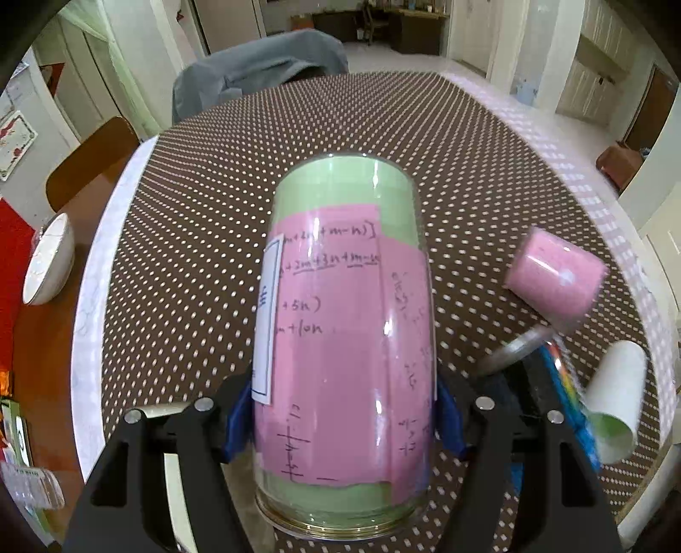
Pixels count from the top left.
The estimated depth of the point at [382, 181] from the camera is nine centimetres.
The estimated depth of the point at [495, 123] from the camera is thirty-one centimetres.
The estimated depth of the point at [433, 288] from the camera is nineteen centimetres.
The estimated depth of the point at [259, 143] from the camera is thirty centimetres.
The estimated depth of the point at [405, 135] from the camera is twenty-eight centimetres.
The estimated depth of the point at [218, 370] from the camera is eighteen centimetres.
